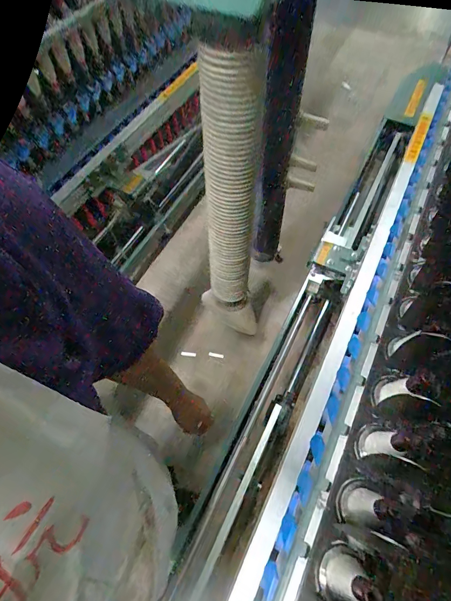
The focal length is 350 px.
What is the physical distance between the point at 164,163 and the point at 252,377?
131.5 centimetres

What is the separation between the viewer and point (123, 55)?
1455mm

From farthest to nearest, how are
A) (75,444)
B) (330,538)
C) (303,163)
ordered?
1. (303,163)
2. (330,538)
3. (75,444)

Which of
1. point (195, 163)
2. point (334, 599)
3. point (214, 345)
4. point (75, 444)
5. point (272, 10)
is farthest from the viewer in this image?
point (195, 163)

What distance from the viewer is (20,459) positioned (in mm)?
187

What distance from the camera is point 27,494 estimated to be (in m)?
0.19

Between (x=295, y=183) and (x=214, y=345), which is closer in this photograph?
(x=295, y=183)

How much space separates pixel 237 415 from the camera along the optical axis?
1416mm

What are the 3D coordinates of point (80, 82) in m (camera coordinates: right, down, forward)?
(-0.533, -0.798, 1.294)

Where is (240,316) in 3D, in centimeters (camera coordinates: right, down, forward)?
(5.7, 5.9, 130.4)

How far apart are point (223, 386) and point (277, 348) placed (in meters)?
0.28

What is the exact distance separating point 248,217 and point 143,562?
70.7 cm

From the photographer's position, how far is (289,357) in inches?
53.05

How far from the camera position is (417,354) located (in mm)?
455

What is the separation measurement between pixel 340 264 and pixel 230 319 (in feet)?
1.45

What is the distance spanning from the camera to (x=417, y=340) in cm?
46.5

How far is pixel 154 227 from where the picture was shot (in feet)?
5.69

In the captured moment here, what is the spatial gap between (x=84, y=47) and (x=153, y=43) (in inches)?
16.72

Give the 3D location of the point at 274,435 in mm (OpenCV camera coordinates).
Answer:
(169, 467, 1224)

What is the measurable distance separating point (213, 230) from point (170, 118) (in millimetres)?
1269

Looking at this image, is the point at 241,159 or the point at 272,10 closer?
the point at 272,10

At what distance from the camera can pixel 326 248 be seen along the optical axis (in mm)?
1174

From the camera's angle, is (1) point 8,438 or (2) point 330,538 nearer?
(1) point 8,438
